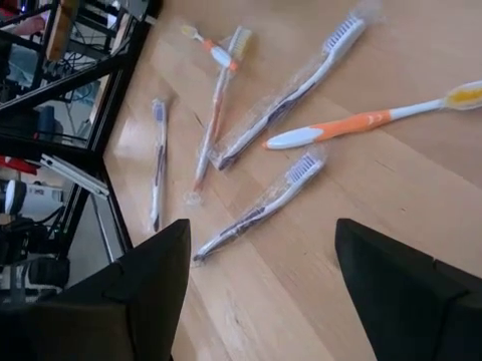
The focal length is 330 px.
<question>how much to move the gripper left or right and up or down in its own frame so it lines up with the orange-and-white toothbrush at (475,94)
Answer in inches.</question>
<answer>It's 4.4 in right and 1.5 in up in the gripper's frame.</answer>
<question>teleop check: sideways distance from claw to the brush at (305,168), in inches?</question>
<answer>Close to 1.6 in right.</answer>
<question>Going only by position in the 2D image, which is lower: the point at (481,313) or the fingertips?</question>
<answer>In the 2D image, the point at (481,313) appears lower than the fingertips.</answer>
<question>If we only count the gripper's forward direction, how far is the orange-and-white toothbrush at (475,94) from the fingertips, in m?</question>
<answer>0.075 m from the fingertips.</answer>
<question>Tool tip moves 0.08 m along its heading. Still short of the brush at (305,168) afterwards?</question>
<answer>Yes.</answer>
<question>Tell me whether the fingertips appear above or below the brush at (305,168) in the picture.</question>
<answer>In the picture, the fingertips are below the brush at (305,168).</answer>
